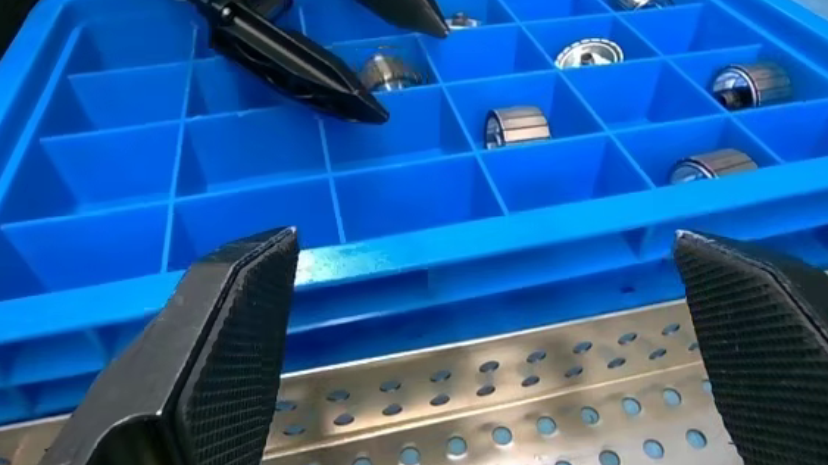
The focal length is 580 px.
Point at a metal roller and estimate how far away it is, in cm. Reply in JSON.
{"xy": [516, 124], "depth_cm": 23.6}
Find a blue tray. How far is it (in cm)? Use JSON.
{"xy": [121, 152], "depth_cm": 23.6}
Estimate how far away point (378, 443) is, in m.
0.174
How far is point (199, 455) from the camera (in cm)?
6.1
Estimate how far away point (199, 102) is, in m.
0.267
